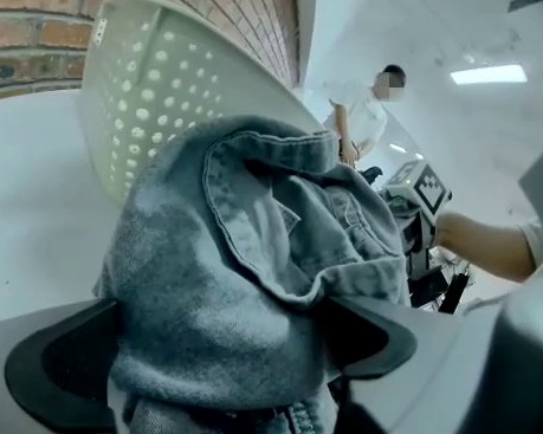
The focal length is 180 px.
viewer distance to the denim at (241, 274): 74 mm
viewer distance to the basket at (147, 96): 67 mm
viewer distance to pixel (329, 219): 115 mm
